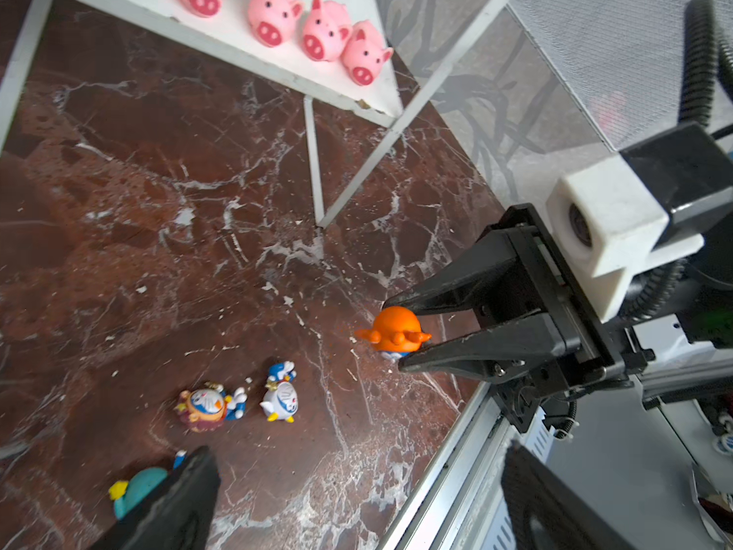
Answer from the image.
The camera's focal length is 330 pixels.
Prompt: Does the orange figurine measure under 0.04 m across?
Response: Yep.

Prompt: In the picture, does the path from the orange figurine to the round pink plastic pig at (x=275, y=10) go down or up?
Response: Up.

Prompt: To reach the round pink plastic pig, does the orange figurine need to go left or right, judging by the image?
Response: Left.

